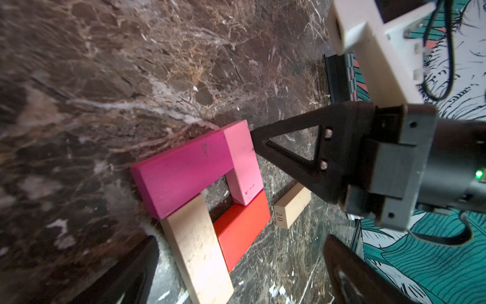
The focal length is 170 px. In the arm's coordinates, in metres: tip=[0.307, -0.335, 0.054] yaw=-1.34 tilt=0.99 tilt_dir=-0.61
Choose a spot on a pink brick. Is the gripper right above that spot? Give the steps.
Pink brick: at (243, 177)
Where the gripper would land: (211, 233)
Error right in the image ≈ 0.031 m
Error up in the image ≈ 0.033 m
Image right, in the arm's axes = (cos(yaw), sin(yaw)) = (cos(-1.34), sin(-1.34)) = (0.229, -0.973)
Image up, in the arm's axes = (-sin(yaw), cos(yaw)) = (0.973, 0.229)
Move = error right × image right + error up × image up = 0.031 × (0.229, -0.973) + 0.033 × (0.973, 0.229) = (0.039, -0.023) m
Goal = tip + move = (0.307, -0.335) + (0.039, -0.023) = (0.346, -0.358) m
Length of the move = √(0.039² + (-0.023)²) = 0.045 m
Lined up (within 0.02 m)? 0.045 ≥ 0.02, so no
